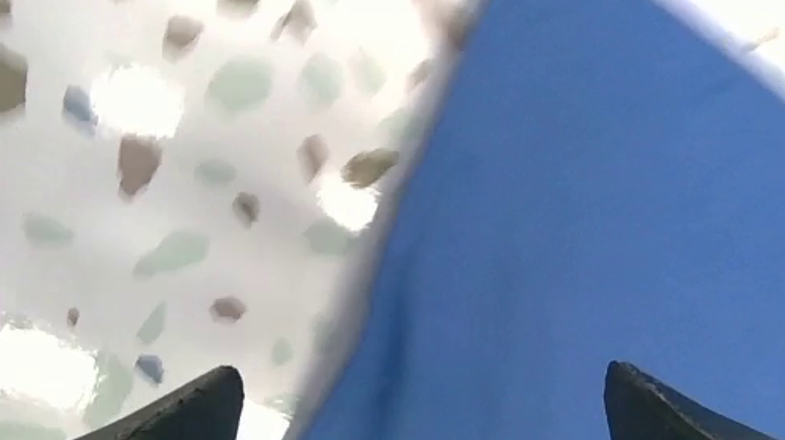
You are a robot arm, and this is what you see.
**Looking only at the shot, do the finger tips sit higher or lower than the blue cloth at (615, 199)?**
lower

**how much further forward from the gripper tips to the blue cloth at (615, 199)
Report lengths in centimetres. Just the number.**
12.8

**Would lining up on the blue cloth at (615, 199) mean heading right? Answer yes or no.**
yes

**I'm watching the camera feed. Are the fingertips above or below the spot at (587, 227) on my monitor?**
below

